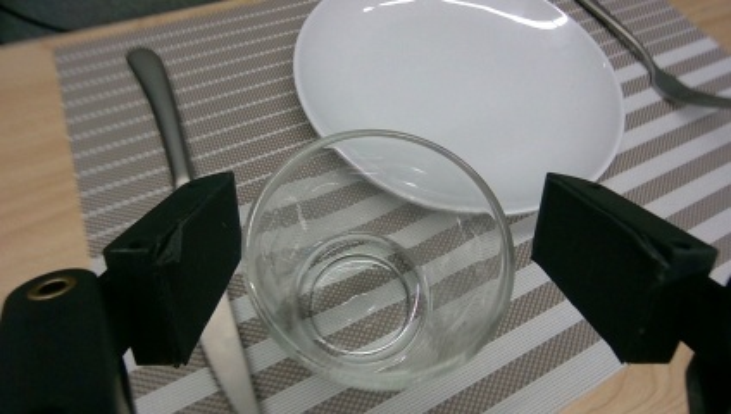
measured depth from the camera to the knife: 206 mm.
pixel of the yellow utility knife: Yellow utility knife not found.
